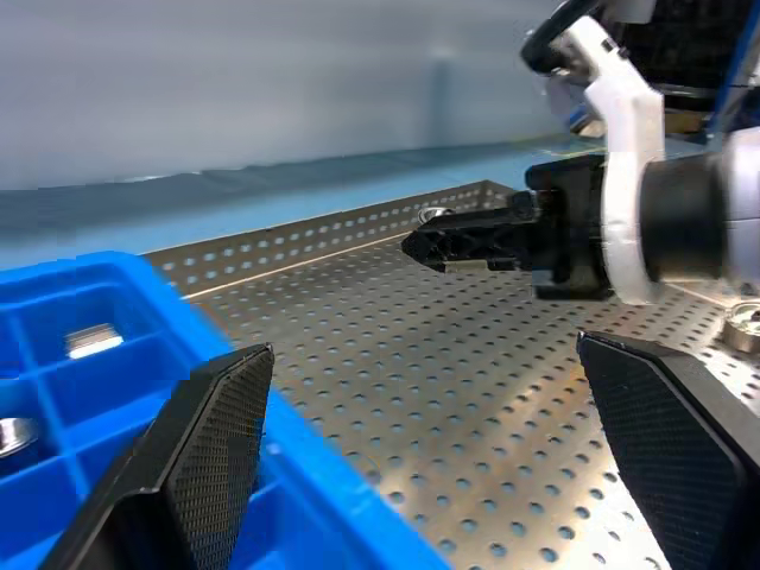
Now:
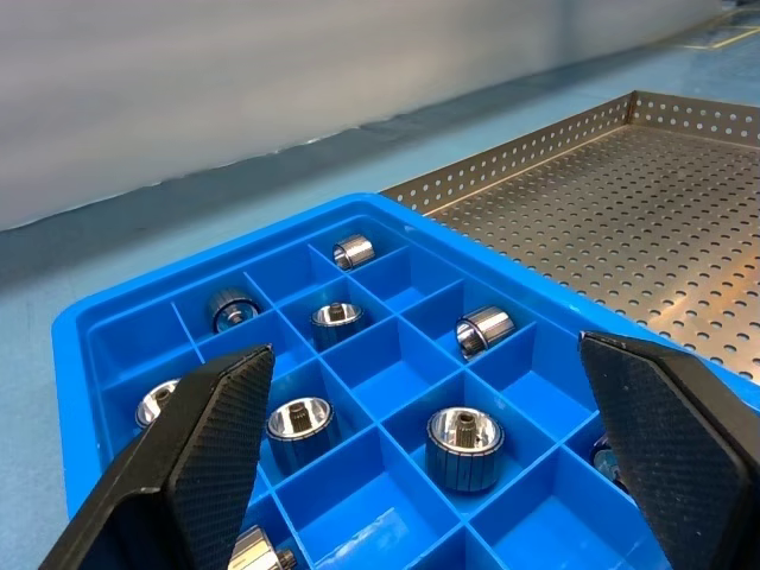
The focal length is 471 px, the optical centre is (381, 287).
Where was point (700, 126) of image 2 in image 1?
hidden
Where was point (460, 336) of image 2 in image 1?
hidden
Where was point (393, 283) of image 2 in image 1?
[128, 385]
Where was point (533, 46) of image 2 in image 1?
[405, 123]
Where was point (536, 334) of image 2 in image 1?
[276, 501]
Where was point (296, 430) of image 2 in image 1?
out of view
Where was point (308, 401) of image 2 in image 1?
out of view
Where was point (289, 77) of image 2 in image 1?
[109, 101]
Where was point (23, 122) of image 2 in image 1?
out of view
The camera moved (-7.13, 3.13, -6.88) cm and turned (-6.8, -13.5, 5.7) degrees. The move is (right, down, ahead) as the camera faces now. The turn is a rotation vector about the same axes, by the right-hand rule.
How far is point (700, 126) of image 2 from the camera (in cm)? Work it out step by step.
Match in image 1: hidden, so can't triangulate
Estimated depth: about 51.7 cm
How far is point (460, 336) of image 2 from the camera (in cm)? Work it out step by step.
Match in image 1: hidden, so can't triangulate
Estimated depth: about 26.0 cm
